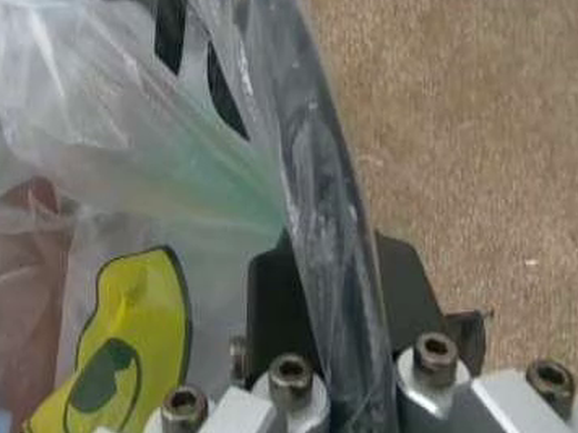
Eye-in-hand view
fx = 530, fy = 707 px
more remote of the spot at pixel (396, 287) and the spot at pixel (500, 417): The spot at pixel (396, 287)
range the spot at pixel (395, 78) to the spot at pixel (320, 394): 389 millimeters
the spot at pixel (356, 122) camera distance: 452 millimeters
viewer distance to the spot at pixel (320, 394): 91 millimeters
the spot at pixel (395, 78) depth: 454 millimeters
